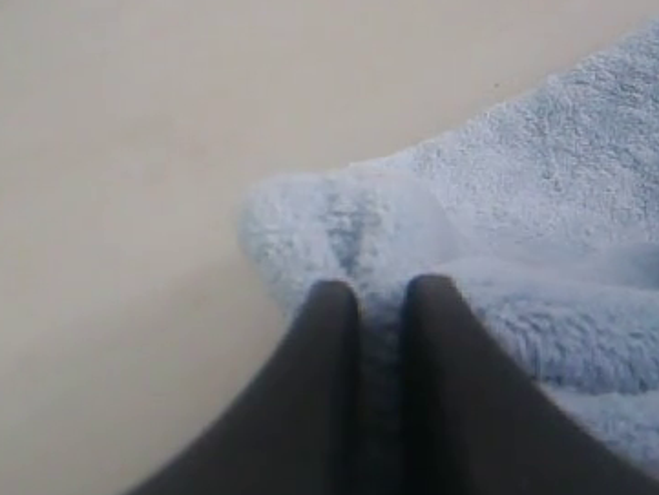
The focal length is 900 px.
Could you estimate how far the desk located at x=72, y=24 is from the camera?
Options: 45.1 centimetres | 69.3 centimetres
Answer: 45.1 centimetres
Checking: how far is the spot at pixel x=234, y=419 from my camera right now?
Options: 3.9 centimetres | 8.3 centimetres
Answer: 8.3 centimetres
I want to know how far the spot at pixel x=449, y=439 is from the camera.
Options: 7.9 centimetres | 33.9 centimetres | 3.8 centimetres | 16.4 centimetres
Answer: 7.9 centimetres
distance camera the spot at pixel x=114, y=320
Options: 38.6 centimetres | 18.8 centimetres
Answer: 38.6 centimetres
